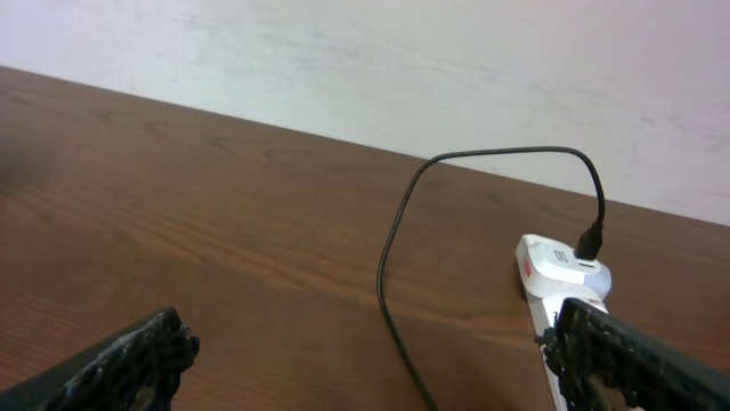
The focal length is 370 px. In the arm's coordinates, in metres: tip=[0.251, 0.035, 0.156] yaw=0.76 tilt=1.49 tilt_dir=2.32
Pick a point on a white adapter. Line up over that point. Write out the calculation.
White adapter: at (561, 277)
Where the gripper would land: below the picture
Gap right in the picture ≈ 0.188 m
Gap up in the picture ≈ 0.182 m
Picture right, in the arm's axes = (cos(yaw), sin(yaw)) = (cos(0.76), sin(0.76)) = (0.725, 0.689)
Picture up, in the arm's axes = (-sin(yaw), cos(yaw)) = (-0.689, 0.725)
Move = gap right × picture right + gap up × picture up = 0.188 × (0.725, 0.689) + 0.182 × (-0.689, 0.725) = (0.011, 0.261) m
Goal = tip + move = (0.251, 0.035) + (0.011, 0.261) = (0.262, 0.296) m
Length of the move = √(0.011² + 0.261²) = 0.261 m
Already lined up (within 0.02 m)? 0.261 ≥ 0.02, so no
